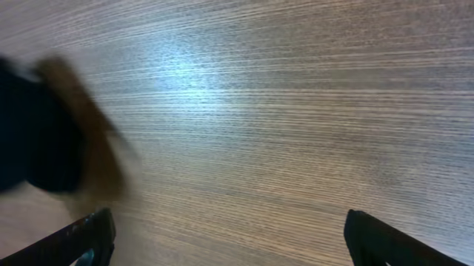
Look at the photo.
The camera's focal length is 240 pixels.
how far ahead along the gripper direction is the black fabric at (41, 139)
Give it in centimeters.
19.1 centimeters
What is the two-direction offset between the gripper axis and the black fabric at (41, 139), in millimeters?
left 240 millimeters; down 59 millimeters
